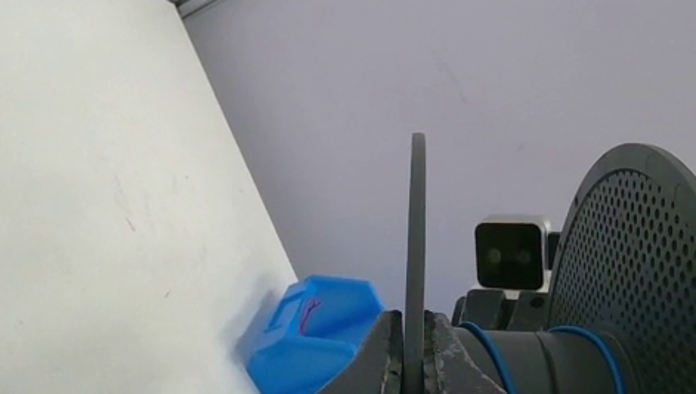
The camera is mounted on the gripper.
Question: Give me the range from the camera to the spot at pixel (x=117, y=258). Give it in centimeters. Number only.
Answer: 54.3

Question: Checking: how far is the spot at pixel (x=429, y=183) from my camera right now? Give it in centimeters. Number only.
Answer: 85.1

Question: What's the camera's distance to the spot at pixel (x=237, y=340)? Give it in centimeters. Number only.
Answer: 65.2

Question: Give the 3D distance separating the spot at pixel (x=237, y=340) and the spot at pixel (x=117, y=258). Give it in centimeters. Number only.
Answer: 16.2

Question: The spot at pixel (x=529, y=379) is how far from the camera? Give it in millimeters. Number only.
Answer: 192

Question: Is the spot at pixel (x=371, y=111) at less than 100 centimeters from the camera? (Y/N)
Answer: Y

